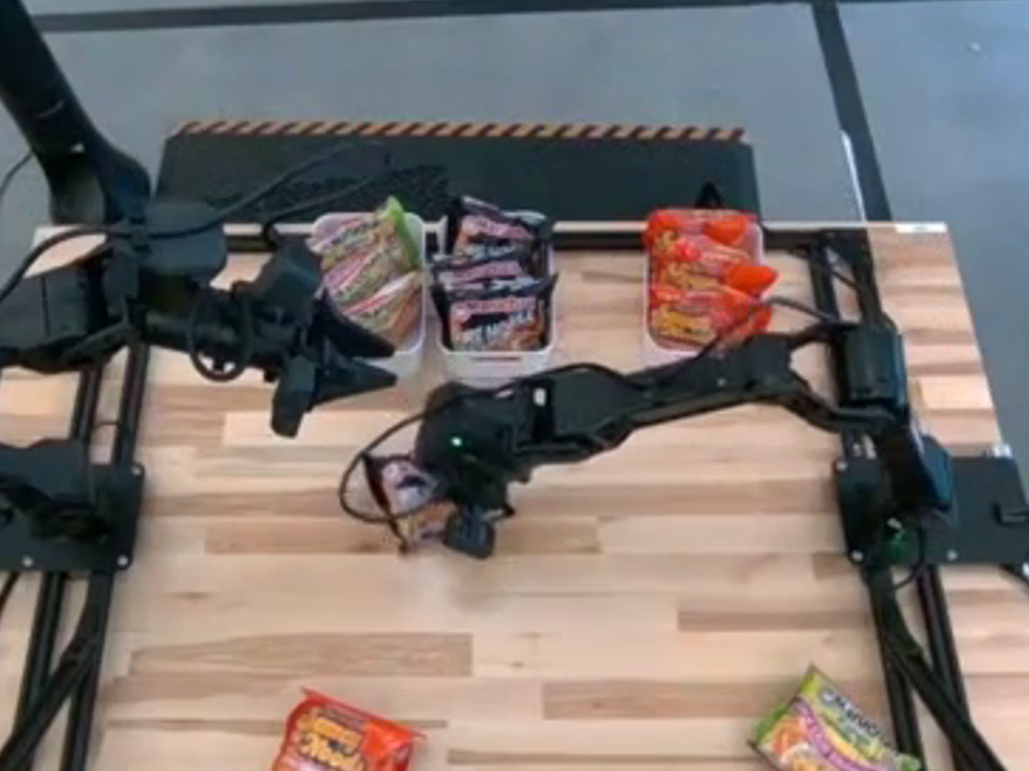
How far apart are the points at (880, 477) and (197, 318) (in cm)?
67.5
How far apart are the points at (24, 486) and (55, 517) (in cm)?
5.0
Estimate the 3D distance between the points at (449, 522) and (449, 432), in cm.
12.8
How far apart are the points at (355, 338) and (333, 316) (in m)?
0.028
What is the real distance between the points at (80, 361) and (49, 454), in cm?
27.0
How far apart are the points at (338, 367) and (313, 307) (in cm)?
7.5
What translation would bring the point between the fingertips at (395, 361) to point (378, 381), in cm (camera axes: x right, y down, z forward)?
-1.2, 1.7, -2.3
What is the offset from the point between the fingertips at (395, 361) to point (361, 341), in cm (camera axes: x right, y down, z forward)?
-3.0, -1.7, 0.8
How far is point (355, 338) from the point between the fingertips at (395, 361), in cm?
4.0
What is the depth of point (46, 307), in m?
0.660
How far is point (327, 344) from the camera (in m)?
0.708
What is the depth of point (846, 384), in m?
0.714
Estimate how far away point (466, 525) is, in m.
0.907
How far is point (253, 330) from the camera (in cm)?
70.9
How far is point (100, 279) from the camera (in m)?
0.681
